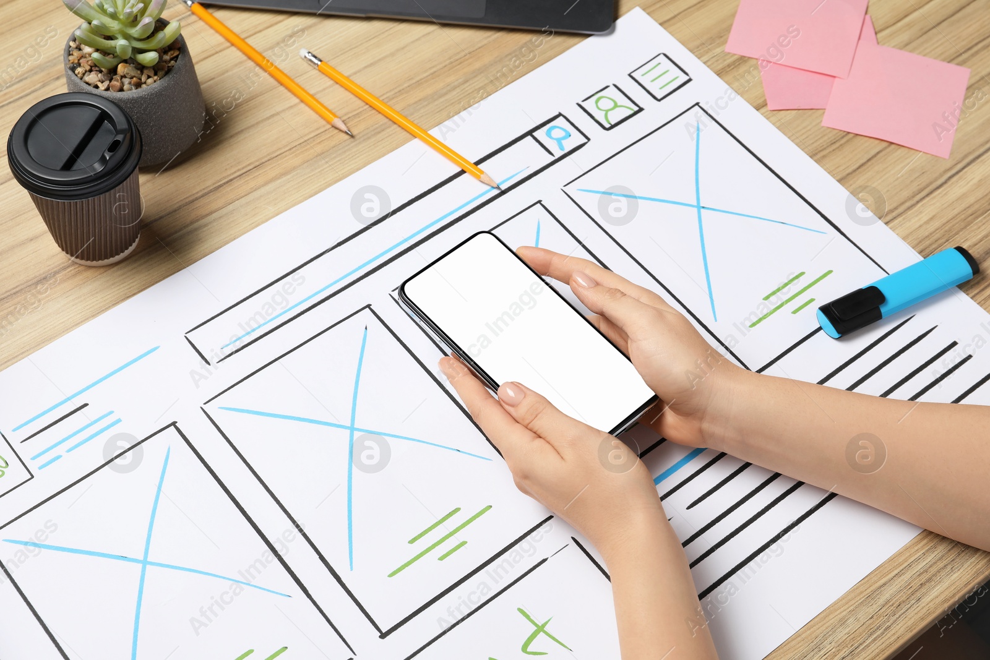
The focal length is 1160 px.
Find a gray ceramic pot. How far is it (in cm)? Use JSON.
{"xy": [158, 107], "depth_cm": 68.7}
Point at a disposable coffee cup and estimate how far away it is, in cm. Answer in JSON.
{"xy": [80, 174], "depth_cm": 63.4}
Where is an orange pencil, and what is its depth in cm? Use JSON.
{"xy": [396, 118], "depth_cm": 75.5}
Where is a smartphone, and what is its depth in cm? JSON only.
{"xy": [524, 333], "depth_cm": 67.2}
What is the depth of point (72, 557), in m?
0.63
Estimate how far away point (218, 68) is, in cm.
76.5
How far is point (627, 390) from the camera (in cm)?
66.0
